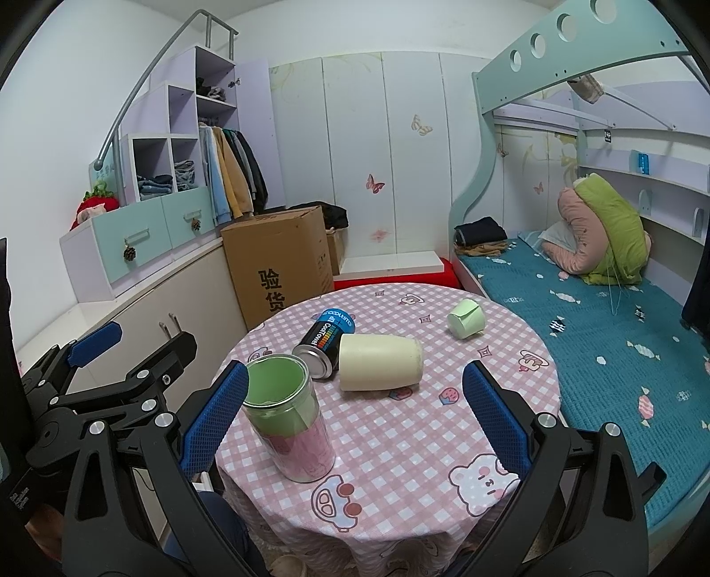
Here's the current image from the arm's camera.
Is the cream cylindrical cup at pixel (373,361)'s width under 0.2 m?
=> yes
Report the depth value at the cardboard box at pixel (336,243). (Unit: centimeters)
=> 165.6 cm
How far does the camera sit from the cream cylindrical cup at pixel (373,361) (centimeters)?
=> 32.8 cm
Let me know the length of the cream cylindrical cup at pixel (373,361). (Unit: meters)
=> 0.105 m
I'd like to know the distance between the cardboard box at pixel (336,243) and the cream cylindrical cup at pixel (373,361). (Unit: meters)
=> 1.381 m
